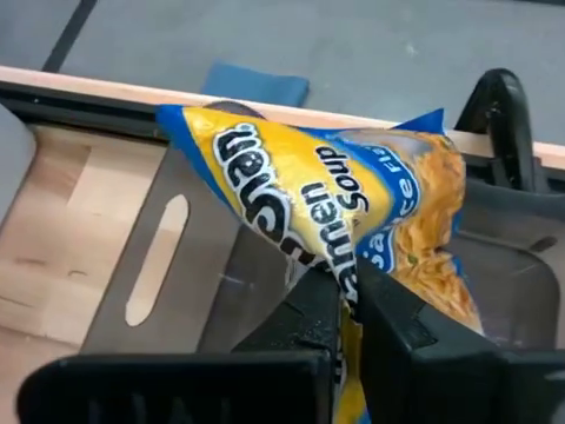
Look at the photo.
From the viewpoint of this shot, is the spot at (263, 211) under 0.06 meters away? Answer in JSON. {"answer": false}
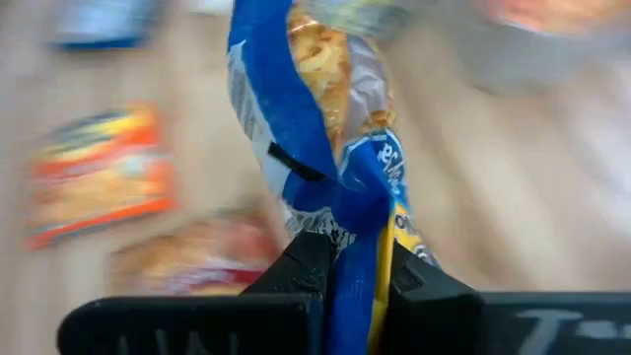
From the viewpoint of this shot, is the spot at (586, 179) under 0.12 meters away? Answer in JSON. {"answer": false}
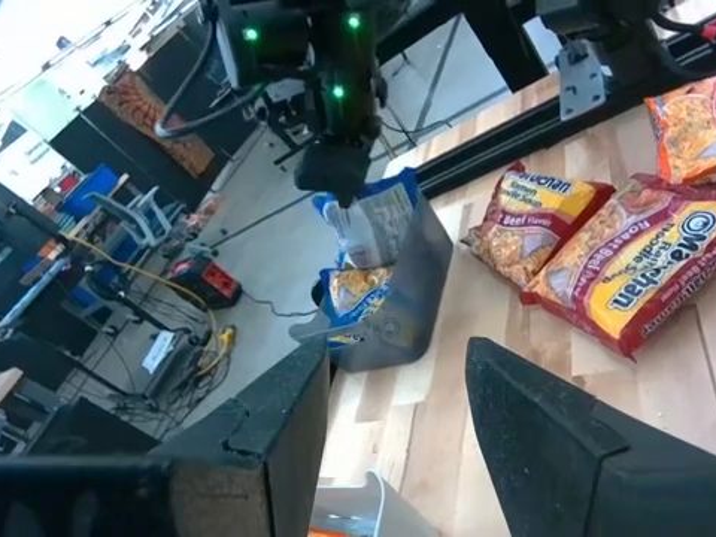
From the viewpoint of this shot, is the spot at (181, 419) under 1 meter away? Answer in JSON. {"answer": false}
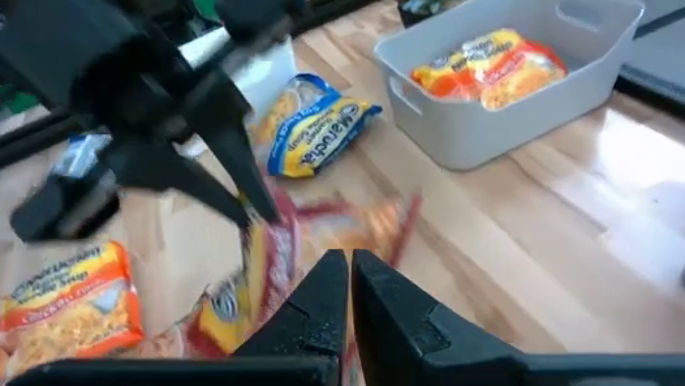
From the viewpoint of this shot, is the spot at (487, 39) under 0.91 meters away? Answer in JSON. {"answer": true}
